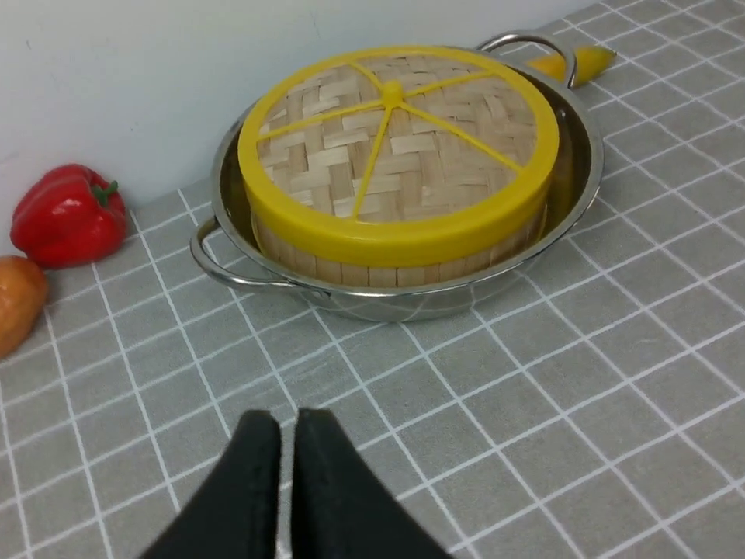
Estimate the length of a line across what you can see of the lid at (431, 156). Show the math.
True size ~ 21.1 cm
Opposite edges: (238, 156), (556, 156)
Apparent size = 556 - 238 = 318 px
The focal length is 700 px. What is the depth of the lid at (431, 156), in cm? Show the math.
Depth = focal length * true size / apparent size = 700 * 21.1 / 318 = 46.4 cm
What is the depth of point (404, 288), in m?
0.43
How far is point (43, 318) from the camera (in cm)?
56.5
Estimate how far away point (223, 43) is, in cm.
58.8
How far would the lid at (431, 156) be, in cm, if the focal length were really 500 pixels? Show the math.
Depth = focal length * true size / apparent size = 500 * 21.1 / 318 = 33.2 cm
